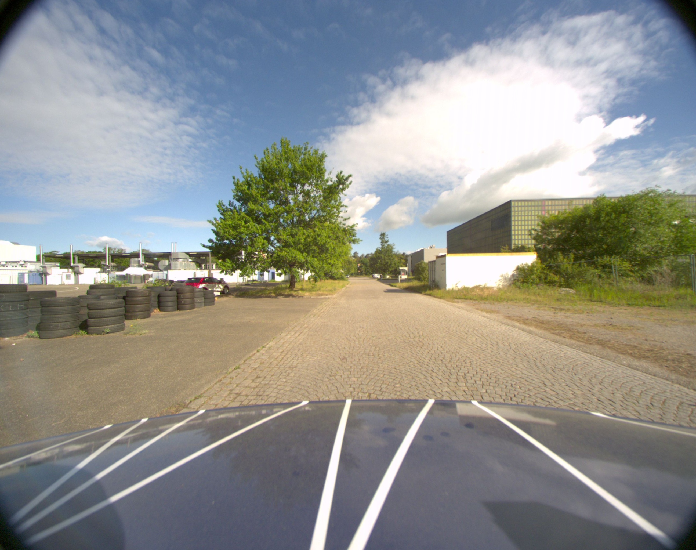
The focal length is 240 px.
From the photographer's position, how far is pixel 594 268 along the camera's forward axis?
16946 millimetres

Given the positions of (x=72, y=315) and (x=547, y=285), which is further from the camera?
(x=547, y=285)

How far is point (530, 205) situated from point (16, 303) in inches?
1577

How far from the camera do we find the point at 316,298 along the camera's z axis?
55.5ft

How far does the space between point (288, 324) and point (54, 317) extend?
5459 millimetres

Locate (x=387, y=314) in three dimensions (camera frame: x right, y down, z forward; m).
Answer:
(1.48, 1.43, 9.45)

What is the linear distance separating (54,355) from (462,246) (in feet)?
162

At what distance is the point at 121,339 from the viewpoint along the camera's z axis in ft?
20.0

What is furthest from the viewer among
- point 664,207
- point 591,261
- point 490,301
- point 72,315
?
point 591,261

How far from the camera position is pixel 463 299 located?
13.6 metres

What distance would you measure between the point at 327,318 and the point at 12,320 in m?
8.09

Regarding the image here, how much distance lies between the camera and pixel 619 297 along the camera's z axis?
11694mm

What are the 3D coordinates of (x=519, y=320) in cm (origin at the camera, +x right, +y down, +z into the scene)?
(558, 140, 801)

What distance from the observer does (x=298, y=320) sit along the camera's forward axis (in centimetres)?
879

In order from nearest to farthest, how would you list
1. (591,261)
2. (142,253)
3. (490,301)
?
(490,301) → (591,261) → (142,253)

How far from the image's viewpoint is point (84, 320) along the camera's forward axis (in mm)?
5916

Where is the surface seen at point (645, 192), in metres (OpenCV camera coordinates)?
(18.20, -5.22, 15.03)

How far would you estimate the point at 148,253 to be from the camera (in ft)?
189

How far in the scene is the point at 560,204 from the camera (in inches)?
1175

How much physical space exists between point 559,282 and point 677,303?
18.5 ft

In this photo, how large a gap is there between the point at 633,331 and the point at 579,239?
47.3 ft

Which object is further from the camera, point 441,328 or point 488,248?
point 488,248
